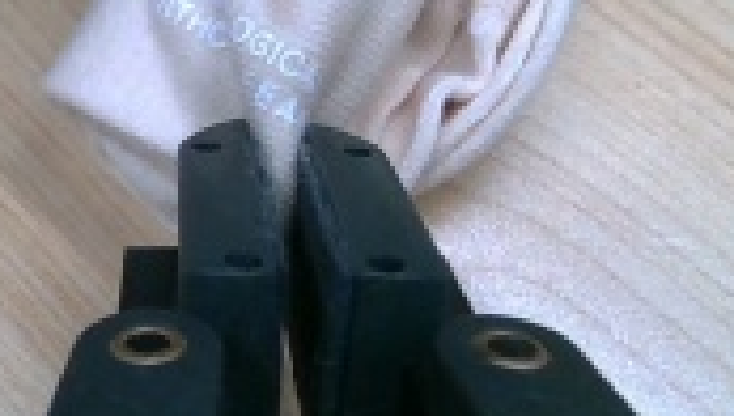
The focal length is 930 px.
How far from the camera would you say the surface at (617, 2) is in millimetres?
145 millimeters
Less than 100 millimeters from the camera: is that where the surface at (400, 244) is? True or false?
true
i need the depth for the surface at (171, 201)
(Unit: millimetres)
113 millimeters
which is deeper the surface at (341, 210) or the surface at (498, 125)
the surface at (498, 125)
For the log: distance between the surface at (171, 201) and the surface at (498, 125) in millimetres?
40 millimeters
